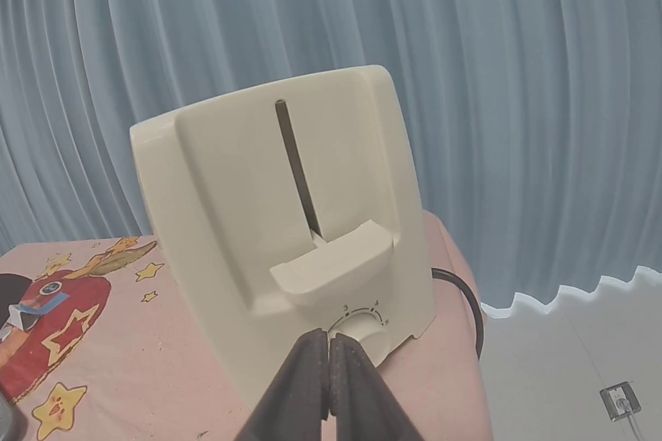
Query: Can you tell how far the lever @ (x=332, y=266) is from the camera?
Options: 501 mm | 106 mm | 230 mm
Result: 106 mm
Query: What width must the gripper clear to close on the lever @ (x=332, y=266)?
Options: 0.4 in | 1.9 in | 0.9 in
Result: 0.9 in
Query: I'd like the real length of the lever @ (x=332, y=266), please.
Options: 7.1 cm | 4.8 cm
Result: 4.8 cm
